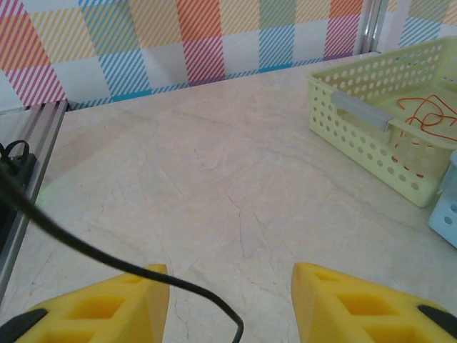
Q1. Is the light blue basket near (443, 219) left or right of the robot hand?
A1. Right

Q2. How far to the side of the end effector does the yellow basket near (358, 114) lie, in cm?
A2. 14.0cm right

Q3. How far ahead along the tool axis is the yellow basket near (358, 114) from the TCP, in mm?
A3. About 229mm

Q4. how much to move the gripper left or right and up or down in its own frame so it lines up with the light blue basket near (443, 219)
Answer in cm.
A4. 19.3cm right / 7.5cm down

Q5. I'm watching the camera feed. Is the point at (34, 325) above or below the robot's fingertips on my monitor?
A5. Below

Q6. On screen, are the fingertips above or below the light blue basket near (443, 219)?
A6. Below

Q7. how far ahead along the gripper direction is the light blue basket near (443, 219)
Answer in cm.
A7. About 13.7cm

